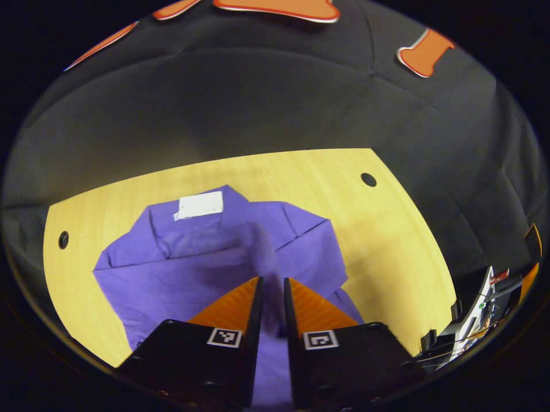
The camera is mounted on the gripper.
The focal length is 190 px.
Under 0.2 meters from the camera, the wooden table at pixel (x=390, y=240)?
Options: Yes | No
No
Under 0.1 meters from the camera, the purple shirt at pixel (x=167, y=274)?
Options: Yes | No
No
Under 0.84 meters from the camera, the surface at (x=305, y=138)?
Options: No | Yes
Yes
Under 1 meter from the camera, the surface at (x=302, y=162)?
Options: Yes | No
Yes
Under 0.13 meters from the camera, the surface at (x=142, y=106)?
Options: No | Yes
No
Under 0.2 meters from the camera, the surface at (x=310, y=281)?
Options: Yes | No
No
